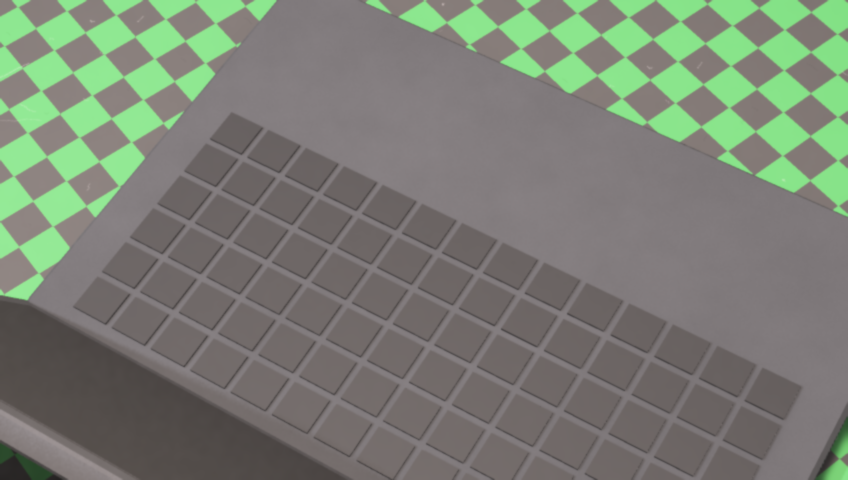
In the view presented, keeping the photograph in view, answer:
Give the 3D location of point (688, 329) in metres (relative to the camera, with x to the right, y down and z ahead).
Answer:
(0.103, 0.035, 0.643)

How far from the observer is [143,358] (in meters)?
0.644

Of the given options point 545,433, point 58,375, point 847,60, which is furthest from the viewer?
point 847,60

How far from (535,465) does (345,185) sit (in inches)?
5.81

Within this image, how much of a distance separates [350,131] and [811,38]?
21.1 centimetres

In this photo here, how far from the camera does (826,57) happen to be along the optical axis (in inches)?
28.71

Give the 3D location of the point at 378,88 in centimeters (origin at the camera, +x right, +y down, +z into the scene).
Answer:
(-2.0, -6.5, 71.2)

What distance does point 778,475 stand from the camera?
609 millimetres

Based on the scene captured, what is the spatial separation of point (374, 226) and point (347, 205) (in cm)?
1.5

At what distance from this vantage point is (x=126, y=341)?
0.648 m

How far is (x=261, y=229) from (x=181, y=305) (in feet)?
0.151

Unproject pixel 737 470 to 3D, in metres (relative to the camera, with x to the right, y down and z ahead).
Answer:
(0.116, 0.085, 0.610)

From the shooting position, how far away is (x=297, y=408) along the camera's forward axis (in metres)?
0.629

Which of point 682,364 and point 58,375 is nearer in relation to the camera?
point 58,375

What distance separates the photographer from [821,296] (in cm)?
65.0

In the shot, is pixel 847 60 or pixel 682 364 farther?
pixel 847 60

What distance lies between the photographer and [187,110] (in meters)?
0.709

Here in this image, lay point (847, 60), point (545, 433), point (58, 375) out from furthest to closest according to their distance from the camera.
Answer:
point (847, 60) > point (545, 433) > point (58, 375)

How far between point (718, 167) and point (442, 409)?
159 mm

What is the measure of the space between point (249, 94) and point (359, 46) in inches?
2.10

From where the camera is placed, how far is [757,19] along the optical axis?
742mm

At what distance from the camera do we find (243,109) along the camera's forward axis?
0.708 meters
